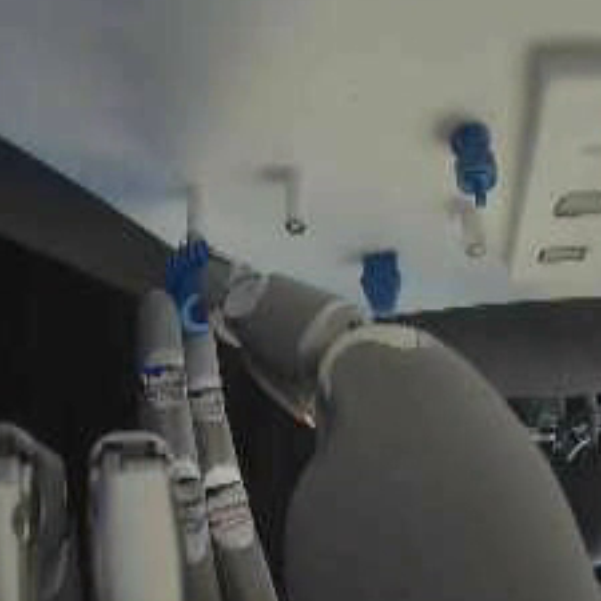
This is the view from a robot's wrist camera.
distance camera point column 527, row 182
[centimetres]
12.2 cm
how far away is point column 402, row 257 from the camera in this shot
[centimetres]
19.3 cm
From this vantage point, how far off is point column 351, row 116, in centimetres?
11.7 cm
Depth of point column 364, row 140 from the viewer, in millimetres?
126 mm
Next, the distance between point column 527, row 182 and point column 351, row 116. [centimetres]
6.8 cm
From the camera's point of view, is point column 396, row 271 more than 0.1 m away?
Yes
